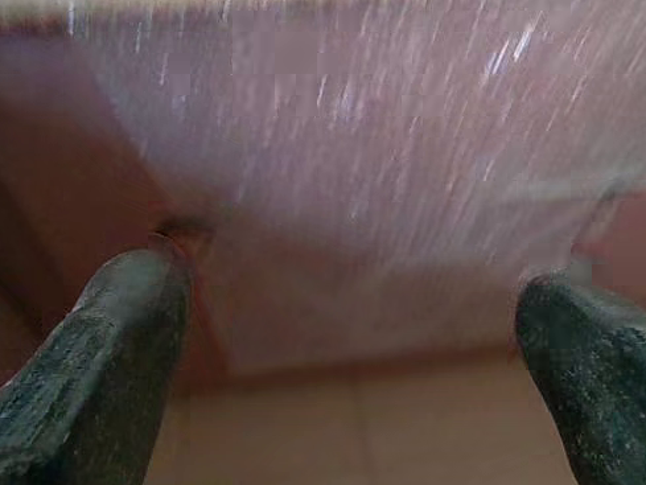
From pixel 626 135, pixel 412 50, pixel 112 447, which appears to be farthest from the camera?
pixel 626 135

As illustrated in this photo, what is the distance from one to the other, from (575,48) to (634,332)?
339mm

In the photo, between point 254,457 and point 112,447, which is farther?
point 254,457

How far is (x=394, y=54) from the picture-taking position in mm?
348

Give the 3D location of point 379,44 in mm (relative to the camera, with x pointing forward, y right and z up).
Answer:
(341, 36, 125)

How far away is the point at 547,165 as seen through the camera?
453 mm

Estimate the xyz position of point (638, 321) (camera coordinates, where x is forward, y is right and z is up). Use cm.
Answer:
(7.5, 4.5, -1.1)

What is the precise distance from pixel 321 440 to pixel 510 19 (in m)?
0.690

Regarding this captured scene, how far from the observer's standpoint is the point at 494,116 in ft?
1.298

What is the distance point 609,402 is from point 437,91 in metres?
0.329

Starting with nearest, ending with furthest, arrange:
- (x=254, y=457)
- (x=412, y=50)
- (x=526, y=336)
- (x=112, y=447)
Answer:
1. (x=112, y=447)
2. (x=526, y=336)
3. (x=412, y=50)
4. (x=254, y=457)

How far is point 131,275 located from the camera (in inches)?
3.48

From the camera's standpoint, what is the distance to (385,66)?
0.356 meters

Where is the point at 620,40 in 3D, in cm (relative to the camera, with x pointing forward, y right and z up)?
(35.7, 19.7, 13.4)

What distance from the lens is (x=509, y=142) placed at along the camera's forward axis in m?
0.422

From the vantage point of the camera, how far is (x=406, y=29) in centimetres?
33.3

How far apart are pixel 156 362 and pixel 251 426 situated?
824 millimetres

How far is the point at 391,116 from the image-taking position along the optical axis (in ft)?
1.284

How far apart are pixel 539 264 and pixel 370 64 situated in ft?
1.176

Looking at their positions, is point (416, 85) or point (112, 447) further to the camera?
point (416, 85)

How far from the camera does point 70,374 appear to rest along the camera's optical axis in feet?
0.208

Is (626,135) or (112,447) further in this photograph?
(626,135)

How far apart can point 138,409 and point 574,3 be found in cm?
35.0
